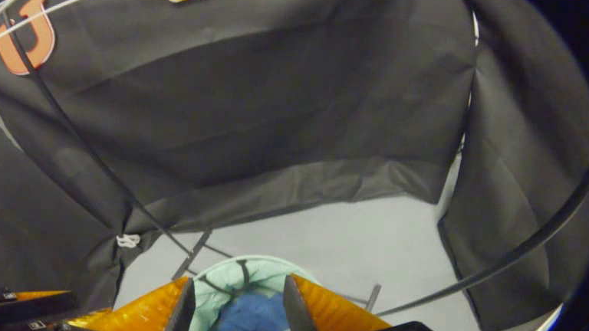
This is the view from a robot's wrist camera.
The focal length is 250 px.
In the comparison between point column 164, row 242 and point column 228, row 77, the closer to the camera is point column 228, row 77.
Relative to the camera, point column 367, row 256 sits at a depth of 0.958 m.
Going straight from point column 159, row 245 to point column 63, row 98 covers 0.841 m.
